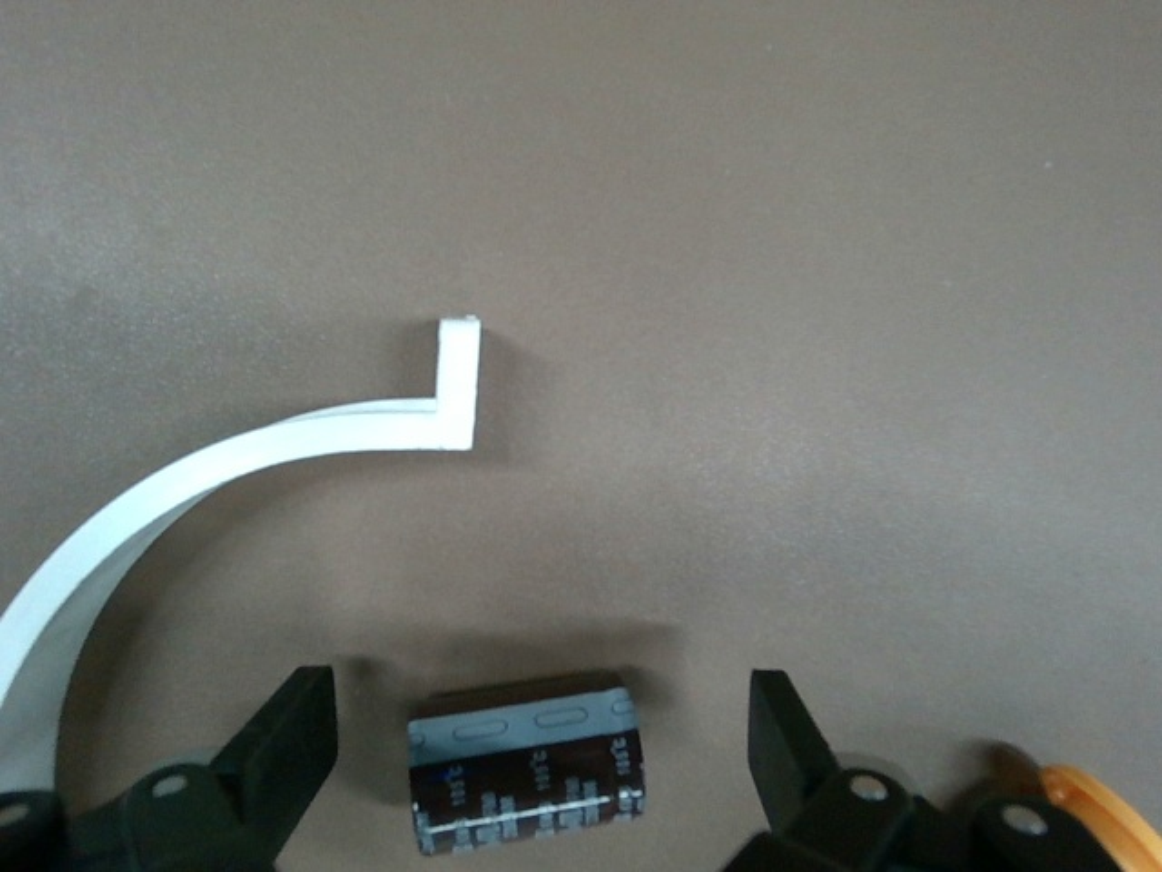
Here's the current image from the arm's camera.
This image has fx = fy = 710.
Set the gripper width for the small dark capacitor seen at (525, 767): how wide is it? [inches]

1.2 inches.

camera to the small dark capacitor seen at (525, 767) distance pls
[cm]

13.5 centimetres.

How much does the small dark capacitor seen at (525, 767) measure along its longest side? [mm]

45 millimetres.

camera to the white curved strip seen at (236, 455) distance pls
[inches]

5.0 inches.

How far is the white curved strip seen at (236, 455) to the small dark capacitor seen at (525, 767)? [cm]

8.0 centimetres.

